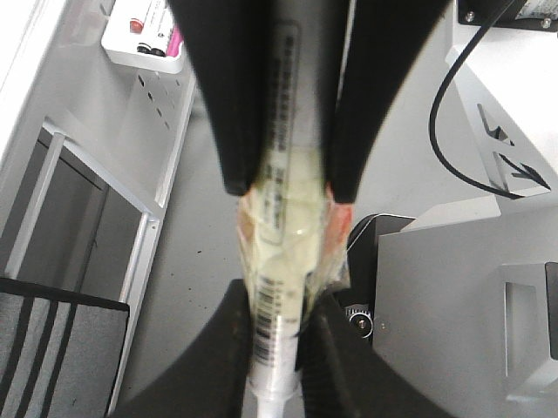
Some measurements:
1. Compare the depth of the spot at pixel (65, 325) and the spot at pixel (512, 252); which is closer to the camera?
It's the spot at pixel (65, 325).
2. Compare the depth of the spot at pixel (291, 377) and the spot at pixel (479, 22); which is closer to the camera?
It's the spot at pixel (291, 377).
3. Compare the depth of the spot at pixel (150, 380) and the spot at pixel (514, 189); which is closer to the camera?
It's the spot at pixel (514, 189).
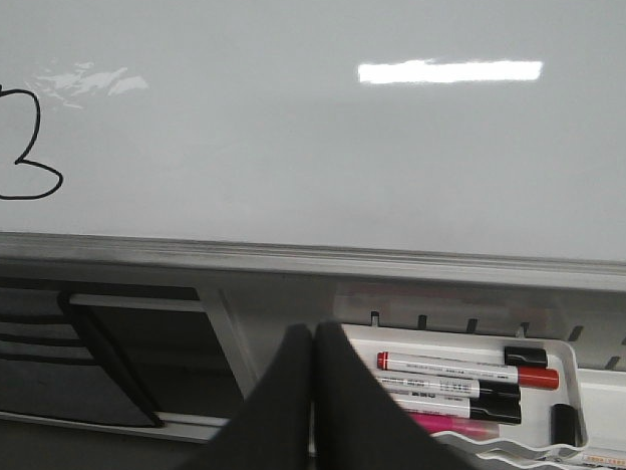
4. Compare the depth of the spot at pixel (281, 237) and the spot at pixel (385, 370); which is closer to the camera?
It's the spot at pixel (281, 237).
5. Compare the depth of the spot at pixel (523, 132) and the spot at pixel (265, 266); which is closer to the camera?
It's the spot at pixel (523, 132).
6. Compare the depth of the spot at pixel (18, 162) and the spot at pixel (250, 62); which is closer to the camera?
It's the spot at pixel (250, 62).
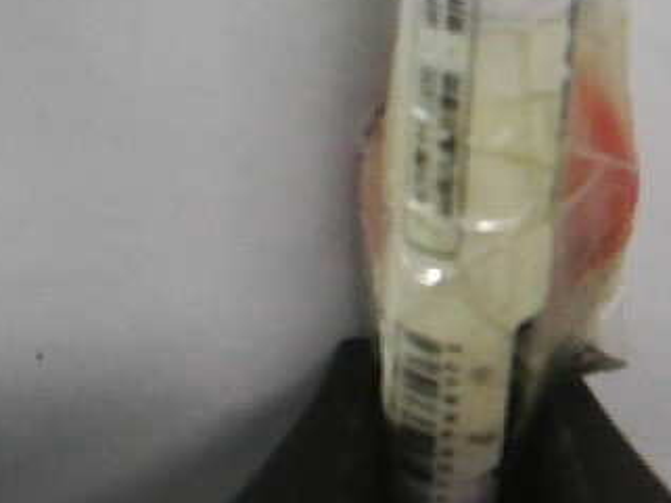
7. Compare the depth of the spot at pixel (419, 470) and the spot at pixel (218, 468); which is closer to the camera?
It's the spot at pixel (419, 470).
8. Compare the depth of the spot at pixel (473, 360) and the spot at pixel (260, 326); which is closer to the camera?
It's the spot at pixel (473, 360).
